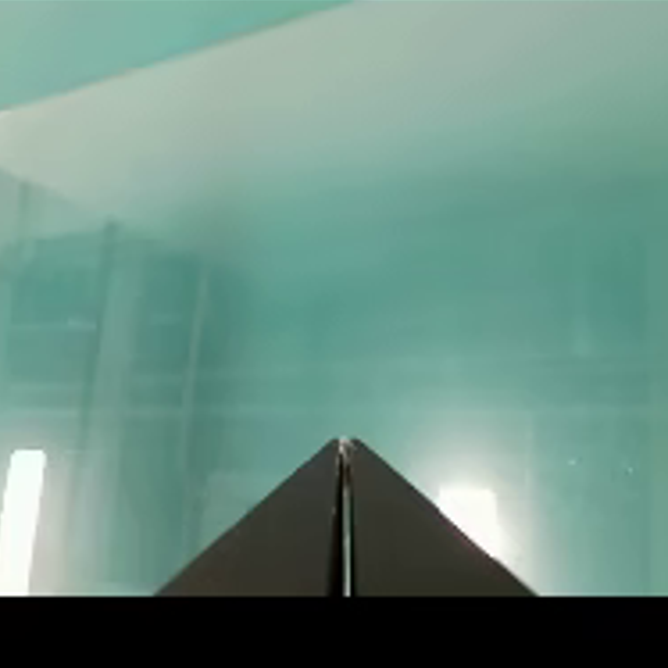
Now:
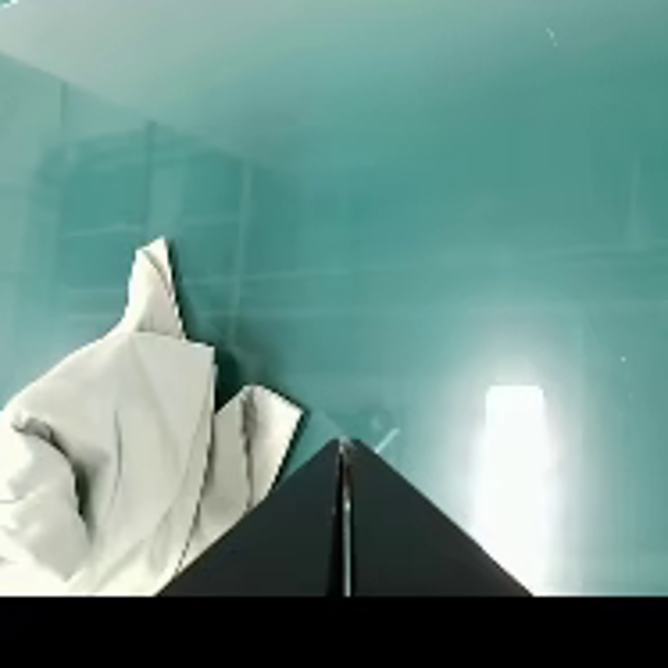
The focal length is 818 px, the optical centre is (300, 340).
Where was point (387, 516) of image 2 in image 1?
on the gripper
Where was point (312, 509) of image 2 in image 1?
on the gripper
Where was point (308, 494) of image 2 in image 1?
on the gripper
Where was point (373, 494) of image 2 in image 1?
on the gripper
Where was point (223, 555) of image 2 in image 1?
on the gripper
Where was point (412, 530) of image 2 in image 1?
on the gripper
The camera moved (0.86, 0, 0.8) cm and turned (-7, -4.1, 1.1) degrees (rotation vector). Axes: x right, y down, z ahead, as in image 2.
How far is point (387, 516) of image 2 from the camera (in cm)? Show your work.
In image 1: it moves with the camera, so can't triangulate
Estimated depth ≈ 12.7 cm
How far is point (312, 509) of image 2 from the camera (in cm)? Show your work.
In image 1: it moves with the camera, so can't triangulate
Estimated depth ≈ 13.1 cm
